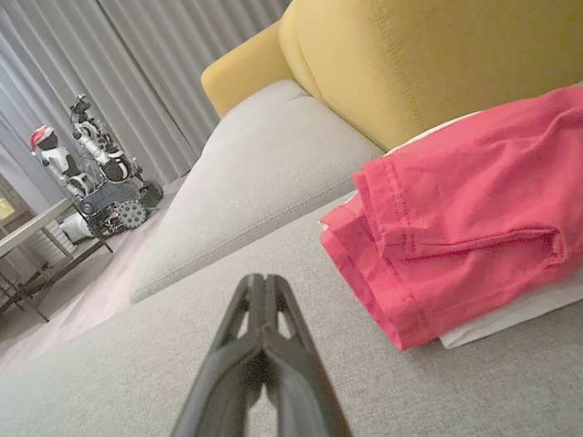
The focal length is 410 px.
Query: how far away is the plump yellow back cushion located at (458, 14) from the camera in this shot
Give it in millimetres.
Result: 552 mm
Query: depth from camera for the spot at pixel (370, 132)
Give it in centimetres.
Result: 86.5 cm
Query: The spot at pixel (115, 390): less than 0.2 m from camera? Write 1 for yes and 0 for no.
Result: 0
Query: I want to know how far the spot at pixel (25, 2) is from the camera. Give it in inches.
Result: 130.2 in
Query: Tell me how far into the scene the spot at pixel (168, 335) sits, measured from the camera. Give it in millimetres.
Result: 396 mm
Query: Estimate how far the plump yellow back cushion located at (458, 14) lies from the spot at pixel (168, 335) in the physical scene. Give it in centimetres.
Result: 52.8 cm
